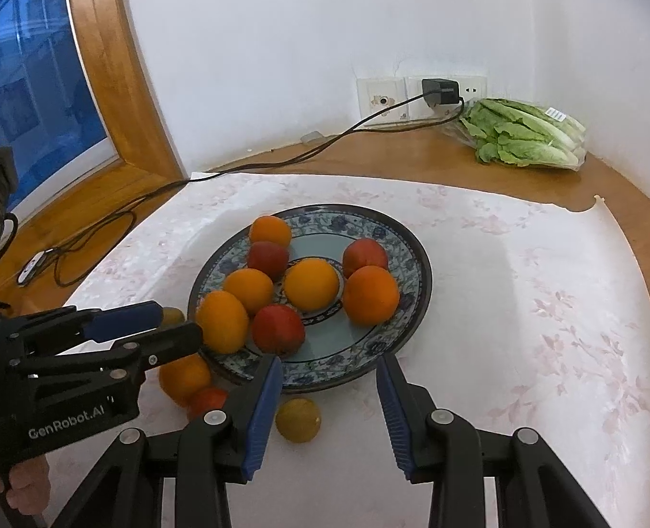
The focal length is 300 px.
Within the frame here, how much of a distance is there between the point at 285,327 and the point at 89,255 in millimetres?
414

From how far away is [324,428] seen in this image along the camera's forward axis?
0.466 feet

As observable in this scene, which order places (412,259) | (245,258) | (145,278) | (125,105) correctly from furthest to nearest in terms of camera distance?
1. (125,105)
2. (145,278)
3. (245,258)
4. (412,259)

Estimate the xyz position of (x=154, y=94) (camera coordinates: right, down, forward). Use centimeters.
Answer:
(-27.9, -28.4, 36.6)

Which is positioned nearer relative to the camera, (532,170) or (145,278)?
(145,278)

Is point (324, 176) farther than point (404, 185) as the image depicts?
Yes

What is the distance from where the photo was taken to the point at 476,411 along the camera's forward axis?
0.131 metres

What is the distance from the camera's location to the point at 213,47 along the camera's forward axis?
1.140 feet

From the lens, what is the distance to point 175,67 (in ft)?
1.149

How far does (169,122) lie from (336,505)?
539 mm

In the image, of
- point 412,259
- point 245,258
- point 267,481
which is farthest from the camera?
point 245,258

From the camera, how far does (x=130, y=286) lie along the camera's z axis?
266mm

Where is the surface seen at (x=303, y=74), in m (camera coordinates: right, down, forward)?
(-0.037, -0.316, 0.415)

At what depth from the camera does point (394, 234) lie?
22.8cm

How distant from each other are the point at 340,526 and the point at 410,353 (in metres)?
0.108

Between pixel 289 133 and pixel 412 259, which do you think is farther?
pixel 289 133

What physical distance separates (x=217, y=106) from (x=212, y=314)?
40.1cm

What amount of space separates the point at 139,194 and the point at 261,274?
16.44 inches

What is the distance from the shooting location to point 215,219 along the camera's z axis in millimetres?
329

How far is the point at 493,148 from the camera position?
1.124 ft

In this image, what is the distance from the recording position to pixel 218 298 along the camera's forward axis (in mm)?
174

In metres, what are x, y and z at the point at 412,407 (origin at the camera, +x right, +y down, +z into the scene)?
(0.027, 0.043, 0.079)

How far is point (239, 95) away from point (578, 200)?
52.0 cm
